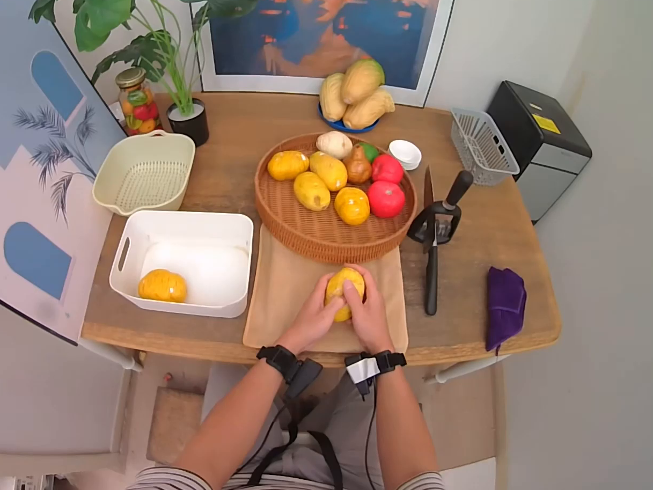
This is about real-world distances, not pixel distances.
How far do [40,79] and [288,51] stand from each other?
0.65 meters

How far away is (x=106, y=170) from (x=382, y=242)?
0.62m

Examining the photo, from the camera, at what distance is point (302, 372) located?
489mm

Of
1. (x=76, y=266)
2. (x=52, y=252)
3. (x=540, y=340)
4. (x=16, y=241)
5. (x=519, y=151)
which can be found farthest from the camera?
(x=519, y=151)

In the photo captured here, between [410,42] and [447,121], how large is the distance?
268 mm

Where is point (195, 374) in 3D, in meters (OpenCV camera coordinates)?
(-0.503, 0.530, 1.184)

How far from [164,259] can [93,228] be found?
0.19 metres

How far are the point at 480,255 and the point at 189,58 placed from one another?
3.158 feet

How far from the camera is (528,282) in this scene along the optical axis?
0.70 meters

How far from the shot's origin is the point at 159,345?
50.9cm

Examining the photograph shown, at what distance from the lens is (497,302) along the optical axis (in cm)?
63.2

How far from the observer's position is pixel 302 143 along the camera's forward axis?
2.539ft

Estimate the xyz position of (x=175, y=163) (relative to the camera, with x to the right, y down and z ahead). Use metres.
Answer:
(-0.321, -0.175, 0.640)

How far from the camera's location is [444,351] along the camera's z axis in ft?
1.98

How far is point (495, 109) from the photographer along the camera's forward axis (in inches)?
40.34

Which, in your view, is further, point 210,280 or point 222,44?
point 222,44

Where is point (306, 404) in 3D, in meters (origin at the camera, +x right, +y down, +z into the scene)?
(-0.051, 0.585, 1.113)

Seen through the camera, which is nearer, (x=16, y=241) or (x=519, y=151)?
(x=16, y=241)

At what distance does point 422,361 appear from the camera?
23.18 inches

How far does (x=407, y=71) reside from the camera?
88.9 cm

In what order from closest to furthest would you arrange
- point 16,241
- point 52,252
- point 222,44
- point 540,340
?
1. point 16,241
2. point 52,252
3. point 540,340
4. point 222,44

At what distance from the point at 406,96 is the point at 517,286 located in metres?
0.66

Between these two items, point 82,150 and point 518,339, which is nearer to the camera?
point 82,150
